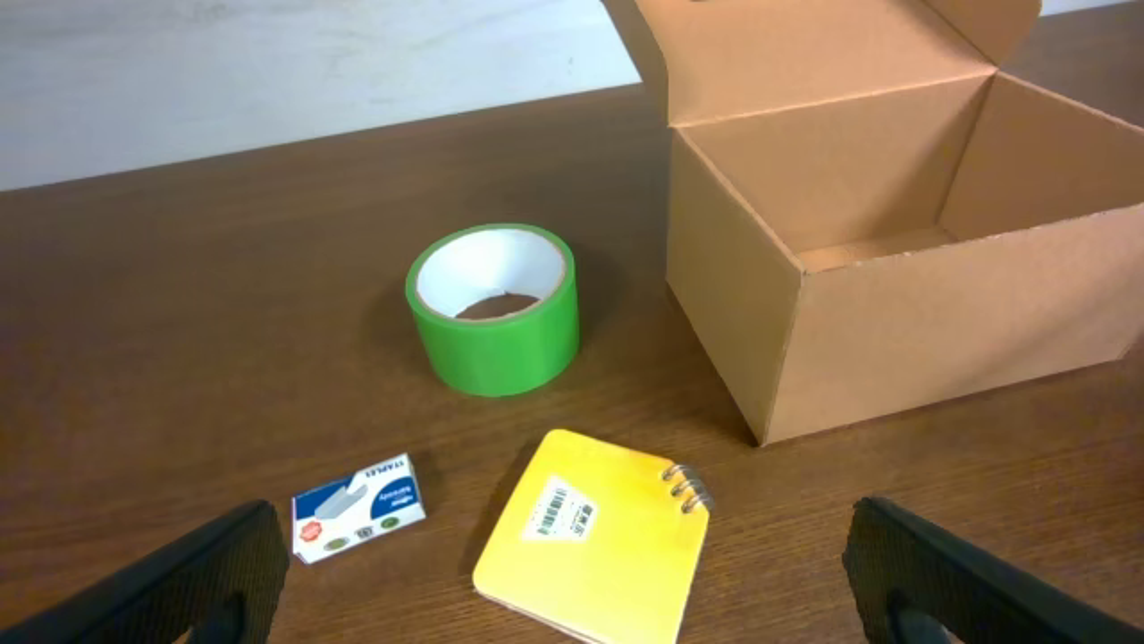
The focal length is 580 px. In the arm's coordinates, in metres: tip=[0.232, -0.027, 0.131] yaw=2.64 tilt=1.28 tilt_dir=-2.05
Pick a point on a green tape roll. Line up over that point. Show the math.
Green tape roll: at (503, 355)
Where the gripper would land: below the image
Error right in the image ≈ -0.043 m
Error up in the image ≈ 0.152 m
Image right, in the arm's axes = (cos(yaw), sin(yaw)) = (cos(2.64), sin(2.64)) = (-0.877, 0.481)
Image up, in the arm's axes = (-sin(yaw), cos(yaw)) = (-0.481, -0.877)
Move = error right * image right + error up * image up = -0.043 * (-0.877, 0.481) + 0.152 * (-0.481, -0.877) = (-0.035, -0.154) m
New position = tip + move = (0.232, -0.027) + (-0.035, -0.154) = (0.197, -0.181) m
Length of the move = sqrt((-0.035)^2 + (-0.154)^2) = 0.158 m
Lined up to begin with (within 0.02 m)? 0.158 >= 0.02, so no
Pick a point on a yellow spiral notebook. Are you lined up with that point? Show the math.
Yellow spiral notebook: at (590, 557)
Where the gripper would land: below the image
Error right in the image ≈ -0.003 m
Error up in the image ≈ 0.057 m
Image right, in the arm's axes = (cos(yaw), sin(yaw)) = (cos(2.64), sin(2.64)) = (-0.877, 0.481)
Image up, in the arm's axes = (-sin(yaw), cos(yaw)) = (-0.481, -0.877)
Move = error right * image right + error up * image up = -0.003 * (-0.877, 0.481) + 0.057 * (-0.481, -0.877) = (-0.025, -0.051) m
New position = tip + move = (0.232, -0.027) + (-0.025, -0.051) = (0.207, -0.078) m
Length of the move = sqrt((-0.025)^2 + (-0.051)^2) = 0.057 m
Lined up (within 0.02 m)? 0.057 >= 0.02, so no
